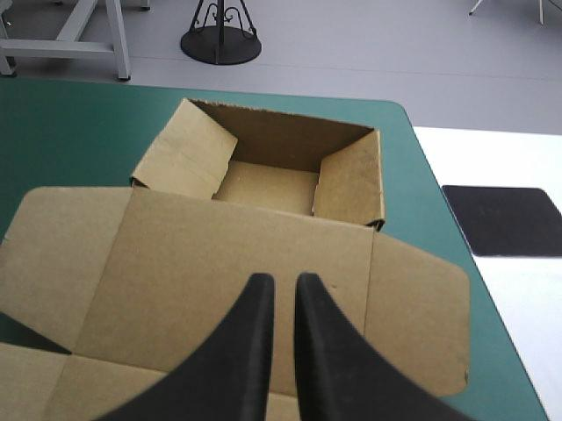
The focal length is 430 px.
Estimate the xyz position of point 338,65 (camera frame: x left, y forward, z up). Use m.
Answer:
(-0.370, 2.752, 0.791)

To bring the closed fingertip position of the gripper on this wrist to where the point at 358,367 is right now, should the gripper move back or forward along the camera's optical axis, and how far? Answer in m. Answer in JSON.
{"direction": "back", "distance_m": 0.047}

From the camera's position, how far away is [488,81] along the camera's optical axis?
2.814 m

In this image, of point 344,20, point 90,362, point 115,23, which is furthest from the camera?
point 344,20

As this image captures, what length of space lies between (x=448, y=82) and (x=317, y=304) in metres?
2.937

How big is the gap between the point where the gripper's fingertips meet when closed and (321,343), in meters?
0.040

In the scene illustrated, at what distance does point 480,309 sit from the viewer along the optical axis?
54.4cm

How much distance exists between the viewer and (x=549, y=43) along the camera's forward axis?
332.3cm

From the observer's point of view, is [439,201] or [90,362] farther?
[439,201]

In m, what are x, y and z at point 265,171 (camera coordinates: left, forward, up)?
(0.023, 0.684, 0.030)

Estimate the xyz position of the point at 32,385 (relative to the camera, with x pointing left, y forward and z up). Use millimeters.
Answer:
(227, 401, -180)

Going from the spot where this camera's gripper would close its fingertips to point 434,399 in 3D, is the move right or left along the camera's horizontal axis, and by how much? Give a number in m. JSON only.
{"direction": "right", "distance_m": 0.022}

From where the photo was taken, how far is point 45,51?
92.79 inches

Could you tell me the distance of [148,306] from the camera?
0.438 m

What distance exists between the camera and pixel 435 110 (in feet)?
8.155

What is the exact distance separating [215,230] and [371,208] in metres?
0.184

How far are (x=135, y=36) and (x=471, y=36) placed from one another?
2.418 metres

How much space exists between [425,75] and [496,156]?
1.965 metres

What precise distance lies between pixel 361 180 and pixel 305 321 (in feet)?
1.597

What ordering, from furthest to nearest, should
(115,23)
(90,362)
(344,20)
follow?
(344,20)
(115,23)
(90,362)

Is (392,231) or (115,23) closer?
(392,231)

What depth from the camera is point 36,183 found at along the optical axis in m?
0.620

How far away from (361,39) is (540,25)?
164.0 cm

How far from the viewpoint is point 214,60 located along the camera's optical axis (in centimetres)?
258.4

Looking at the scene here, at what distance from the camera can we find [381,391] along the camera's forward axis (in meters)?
0.067

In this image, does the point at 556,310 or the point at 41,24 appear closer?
the point at 556,310

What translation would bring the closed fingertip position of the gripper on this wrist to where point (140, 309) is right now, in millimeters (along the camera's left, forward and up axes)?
(141, 314, -87)
